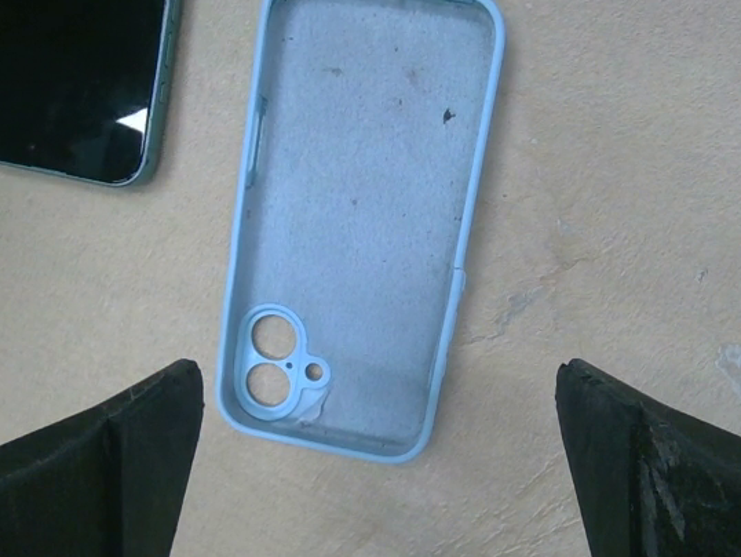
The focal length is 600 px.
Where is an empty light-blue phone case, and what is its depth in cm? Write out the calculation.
Pixel: (369, 177)
Opposite edges: (237, 198), (470, 231)
Size in the image = √((470 - 237)² + (231 - 198)²) = 235 px
True size ≈ 7.8 cm
Distance from the camera = focal length × true size / size in the image = 600 × 7.8 / 235 = 19.9 cm
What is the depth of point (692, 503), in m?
0.085
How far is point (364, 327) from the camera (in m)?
0.204
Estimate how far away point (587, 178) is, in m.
0.187
